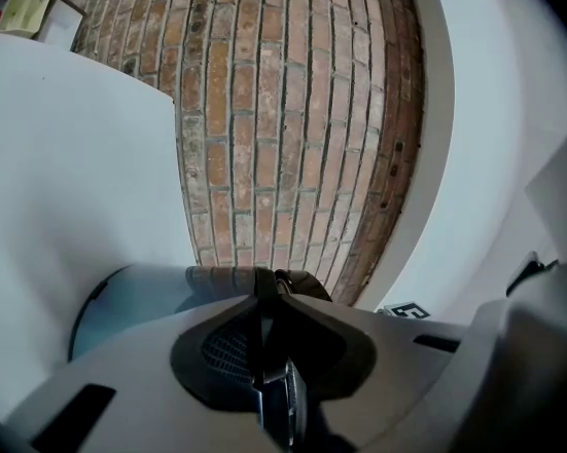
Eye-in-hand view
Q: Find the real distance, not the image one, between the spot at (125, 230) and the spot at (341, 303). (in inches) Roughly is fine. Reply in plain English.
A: Approximately 34 inches.
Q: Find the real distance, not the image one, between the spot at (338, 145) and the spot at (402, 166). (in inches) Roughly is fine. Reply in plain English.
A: Approximately 10 inches.
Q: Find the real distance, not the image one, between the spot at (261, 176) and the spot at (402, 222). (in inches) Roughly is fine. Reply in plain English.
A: Approximately 19 inches.
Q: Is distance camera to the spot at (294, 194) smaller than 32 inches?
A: Yes.
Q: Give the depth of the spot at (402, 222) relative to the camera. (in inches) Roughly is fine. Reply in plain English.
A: Roughly 19 inches.
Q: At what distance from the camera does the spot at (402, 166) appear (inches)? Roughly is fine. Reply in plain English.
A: 17 inches, roughly.
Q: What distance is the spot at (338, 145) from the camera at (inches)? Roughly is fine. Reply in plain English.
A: 14 inches or so.
